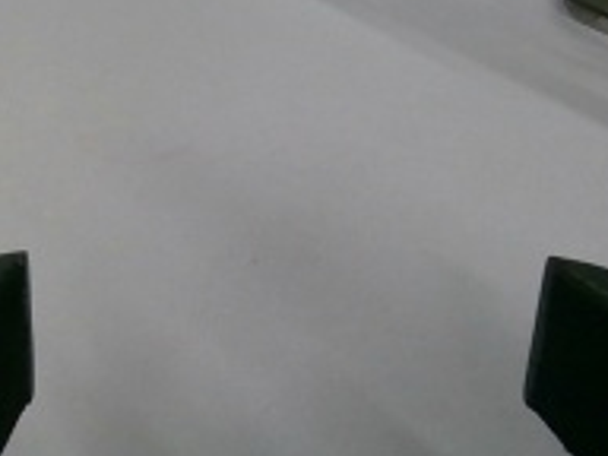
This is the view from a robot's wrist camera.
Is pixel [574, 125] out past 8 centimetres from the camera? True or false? true
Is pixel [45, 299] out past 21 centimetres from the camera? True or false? false
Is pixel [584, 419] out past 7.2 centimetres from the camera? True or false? true
